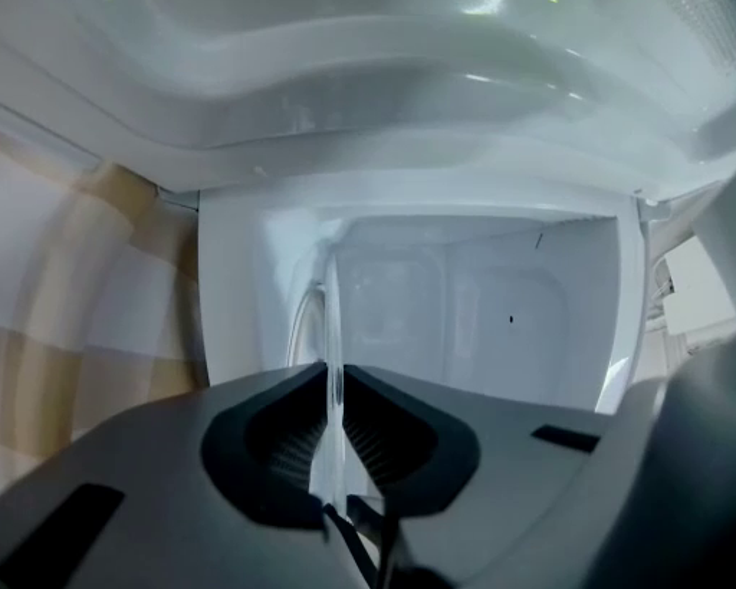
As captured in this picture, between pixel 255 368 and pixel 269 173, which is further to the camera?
pixel 255 368

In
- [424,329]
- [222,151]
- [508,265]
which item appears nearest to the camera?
[222,151]

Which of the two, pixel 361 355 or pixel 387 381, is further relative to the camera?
pixel 361 355

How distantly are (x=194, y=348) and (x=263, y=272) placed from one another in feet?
0.185

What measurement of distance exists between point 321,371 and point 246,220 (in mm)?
75

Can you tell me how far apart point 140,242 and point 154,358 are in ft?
0.154

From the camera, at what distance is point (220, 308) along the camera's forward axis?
0.074 metres

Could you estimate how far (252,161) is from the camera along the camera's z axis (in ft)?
0.155

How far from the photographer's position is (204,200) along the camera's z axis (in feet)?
0.215

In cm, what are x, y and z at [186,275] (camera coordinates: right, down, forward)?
(-8.1, -0.6, 7.7)

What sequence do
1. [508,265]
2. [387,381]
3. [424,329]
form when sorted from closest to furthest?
[387,381] < [508,265] < [424,329]

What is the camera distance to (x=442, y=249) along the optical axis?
32.2 cm

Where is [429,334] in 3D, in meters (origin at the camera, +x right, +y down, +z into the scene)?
(0.099, 0.065, 0.353)

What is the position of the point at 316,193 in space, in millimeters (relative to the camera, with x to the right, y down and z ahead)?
(-17, -35, 67)

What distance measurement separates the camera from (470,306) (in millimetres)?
288

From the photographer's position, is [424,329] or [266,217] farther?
[424,329]

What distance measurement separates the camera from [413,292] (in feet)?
1.142

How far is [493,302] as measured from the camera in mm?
238

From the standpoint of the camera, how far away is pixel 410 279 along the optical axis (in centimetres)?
34.5

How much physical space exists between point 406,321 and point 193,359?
30.7cm

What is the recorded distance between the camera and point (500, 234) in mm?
189

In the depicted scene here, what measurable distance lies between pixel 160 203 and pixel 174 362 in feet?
0.224
